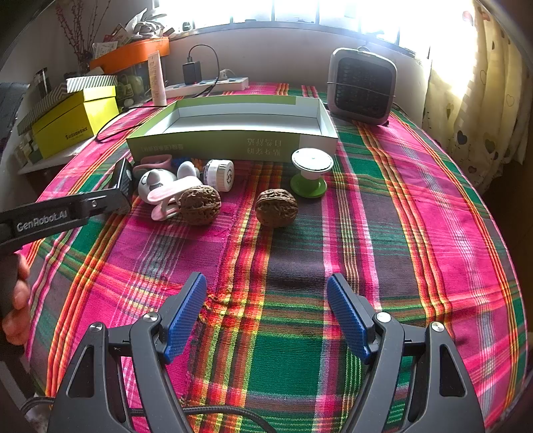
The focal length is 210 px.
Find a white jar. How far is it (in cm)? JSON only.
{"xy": [220, 175], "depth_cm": 15.8}
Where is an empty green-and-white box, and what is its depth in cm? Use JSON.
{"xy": [217, 146], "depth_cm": 19.5}
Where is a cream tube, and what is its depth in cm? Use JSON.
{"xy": [157, 78], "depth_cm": 33.0}
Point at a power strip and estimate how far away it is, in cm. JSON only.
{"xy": [207, 85], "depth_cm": 42.0}
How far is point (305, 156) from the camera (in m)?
0.158
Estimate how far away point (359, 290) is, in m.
0.116
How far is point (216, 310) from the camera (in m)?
0.109
